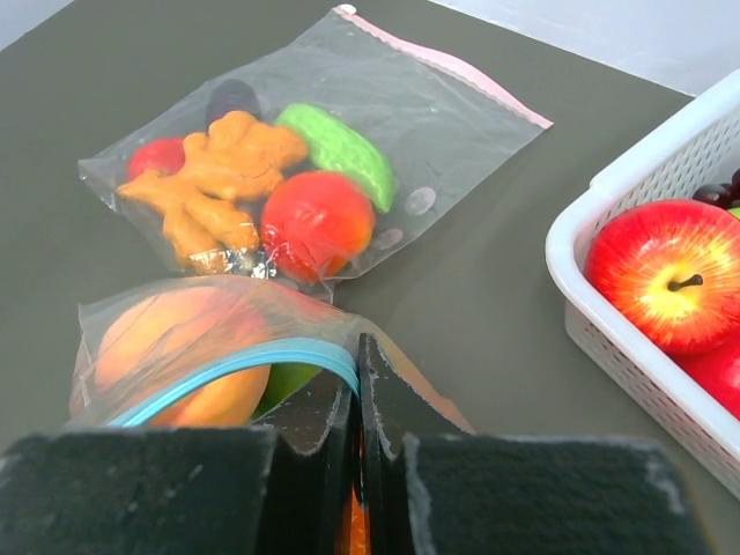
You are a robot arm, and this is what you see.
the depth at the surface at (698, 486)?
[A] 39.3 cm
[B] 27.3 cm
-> [B]
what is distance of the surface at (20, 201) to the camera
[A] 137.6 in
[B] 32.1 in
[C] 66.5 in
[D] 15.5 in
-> [D]
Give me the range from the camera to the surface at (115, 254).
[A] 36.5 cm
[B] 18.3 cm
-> [A]
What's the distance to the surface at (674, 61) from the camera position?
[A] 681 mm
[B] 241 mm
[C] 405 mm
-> [C]
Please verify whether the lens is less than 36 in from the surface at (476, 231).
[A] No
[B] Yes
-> [B]
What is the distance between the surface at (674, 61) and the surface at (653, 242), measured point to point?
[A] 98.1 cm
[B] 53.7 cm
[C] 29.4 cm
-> [C]
